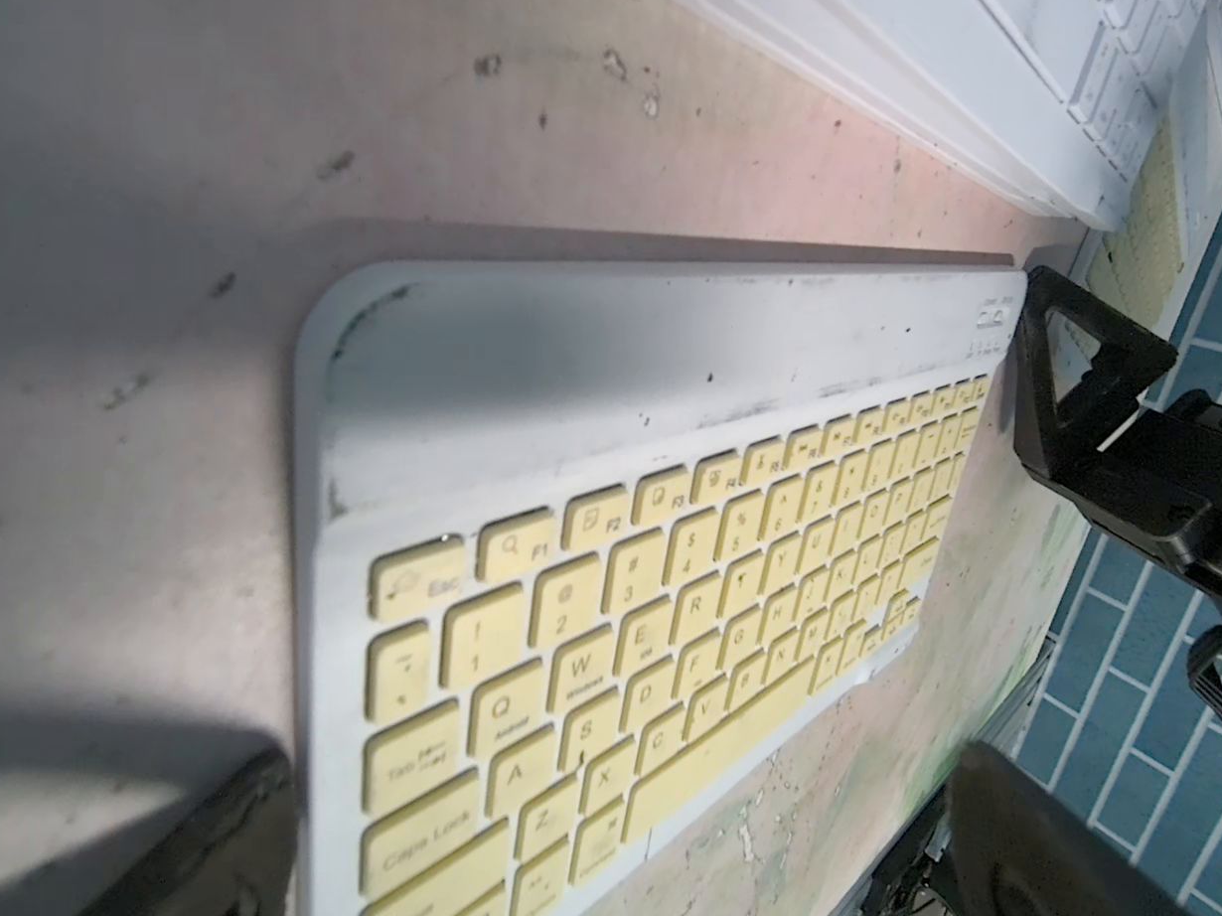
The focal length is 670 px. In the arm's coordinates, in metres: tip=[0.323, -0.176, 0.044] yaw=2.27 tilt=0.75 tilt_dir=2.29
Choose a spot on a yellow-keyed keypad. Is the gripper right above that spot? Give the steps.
Yellow-keyed keypad: pixel (594, 648)
Where the gripper would land: (524, 647)
Gap right in the picture ≈ 0.015 m
Gap up in the picture ≈ -0.010 m
Picture right, in the arm's axes = (cos(yaw), sin(yaw)) = (cos(2.27), sin(2.27)) = (-0.644, 0.765)
Picture up, in the arm's axes = (-sin(yaw), cos(yaw)) = (-0.765, -0.644)
Move = gap right × picture right + gap up × picture up = 0.015 × (-0.644, 0.765) + (-0.010) × (-0.765, -0.644) = (-0.002, 0.018) m
Goal = tip + move = (0.323, -0.176) + (-0.002, 0.018) = (0.321, -0.158) m
Length of the move = √((-0.002)² + 0.018²) = 0.018 m
Lined up (within 0.02 m)? 0.018 < 0.02, so yes
